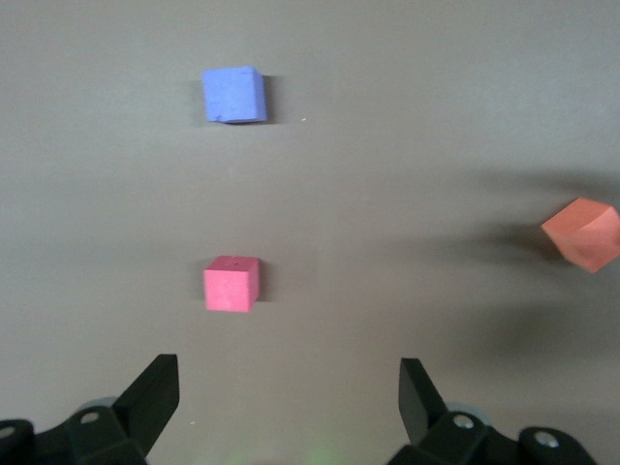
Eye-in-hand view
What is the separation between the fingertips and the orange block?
44.7cm
